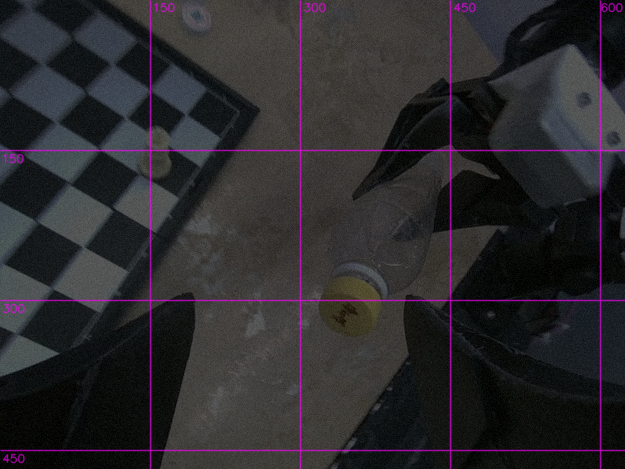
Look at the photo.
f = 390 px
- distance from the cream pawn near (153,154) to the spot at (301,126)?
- Around 0.181 meters
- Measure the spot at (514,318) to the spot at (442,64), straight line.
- Around 0.360 meters
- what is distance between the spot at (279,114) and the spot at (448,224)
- Around 0.233 meters
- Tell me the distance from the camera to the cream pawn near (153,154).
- Around 0.291 meters
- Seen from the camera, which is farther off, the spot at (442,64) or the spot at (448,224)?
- The spot at (442,64)
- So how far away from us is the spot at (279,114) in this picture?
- Around 0.418 meters
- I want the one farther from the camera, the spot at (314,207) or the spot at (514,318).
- The spot at (514,318)
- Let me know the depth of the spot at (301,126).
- Around 0.426 meters
